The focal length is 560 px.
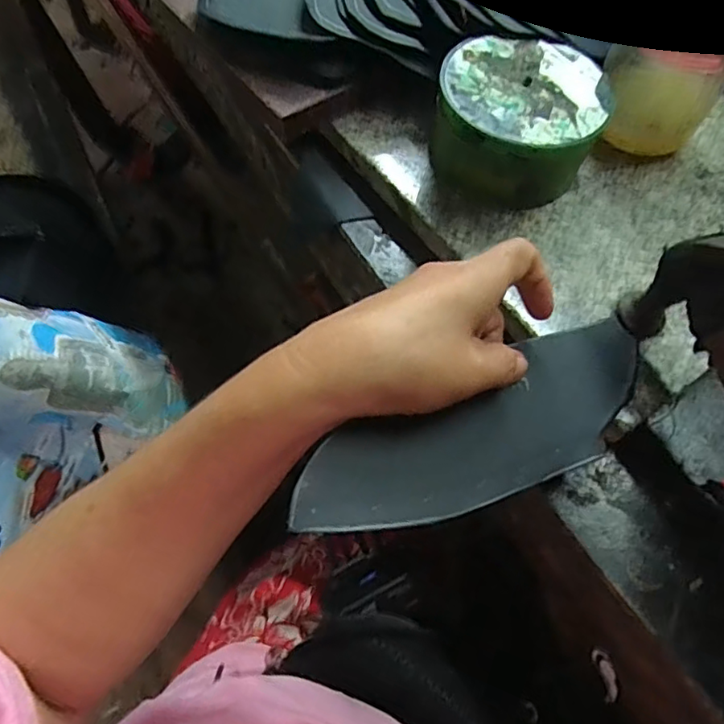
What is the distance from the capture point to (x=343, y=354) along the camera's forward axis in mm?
217

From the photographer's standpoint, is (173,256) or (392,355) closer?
(392,355)

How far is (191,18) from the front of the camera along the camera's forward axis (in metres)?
0.40

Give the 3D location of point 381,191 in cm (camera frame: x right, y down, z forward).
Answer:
(1.3, -11.6, 38.0)

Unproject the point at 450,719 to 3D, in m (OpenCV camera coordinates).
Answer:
(0.051, 0.207, 0.324)

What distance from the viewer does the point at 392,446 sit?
23.8 cm

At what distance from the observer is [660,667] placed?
26.8 cm

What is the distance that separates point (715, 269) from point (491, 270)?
11.5cm

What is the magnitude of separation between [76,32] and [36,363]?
1555 millimetres

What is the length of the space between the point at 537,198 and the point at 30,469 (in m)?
0.42

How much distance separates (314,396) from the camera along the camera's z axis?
0.702 ft

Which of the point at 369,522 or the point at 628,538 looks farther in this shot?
the point at 628,538

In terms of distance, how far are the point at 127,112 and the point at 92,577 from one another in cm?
147.5

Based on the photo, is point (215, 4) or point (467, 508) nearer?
point (467, 508)

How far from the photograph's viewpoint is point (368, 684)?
332 mm

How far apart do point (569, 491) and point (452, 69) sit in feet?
0.83

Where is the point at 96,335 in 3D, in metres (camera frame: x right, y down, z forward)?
(-0.216, -0.022, 0.456)

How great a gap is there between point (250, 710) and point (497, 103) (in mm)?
369

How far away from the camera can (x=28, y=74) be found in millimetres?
791

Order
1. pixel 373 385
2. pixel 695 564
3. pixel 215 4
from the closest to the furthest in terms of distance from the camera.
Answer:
pixel 373 385
pixel 695 564
pixel 215 4

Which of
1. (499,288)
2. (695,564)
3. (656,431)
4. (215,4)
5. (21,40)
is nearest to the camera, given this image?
(499,288)

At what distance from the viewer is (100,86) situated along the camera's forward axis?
61.43 inches

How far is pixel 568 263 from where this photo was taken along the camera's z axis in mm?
343
